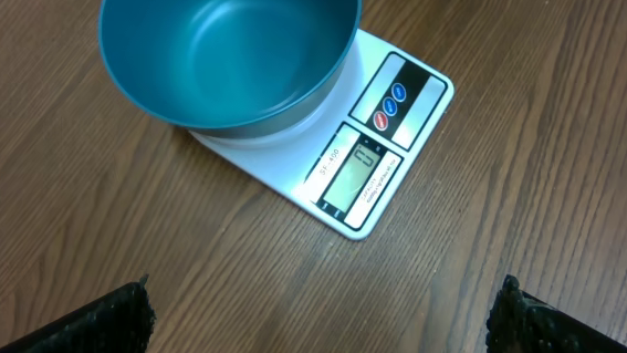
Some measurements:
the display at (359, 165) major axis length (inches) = 2.1
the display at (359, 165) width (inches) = 0.8
